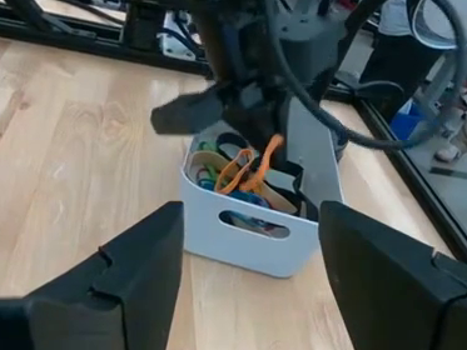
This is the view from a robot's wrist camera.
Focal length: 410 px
[request] Report the horizontal and vertical correction that brings the gripper in line with the shallow light grey plastic bin at (222, 243).
a: left 0.2 cm, then up 13.7 cm
b: left 0.2 cm, then down 13.7 cm
[reply] b
[request] remaining gripper advance to the shallow light grey plastic bin at (222, 243)?
a: 9.9 cm
b: 19.1 cm
[reply] b
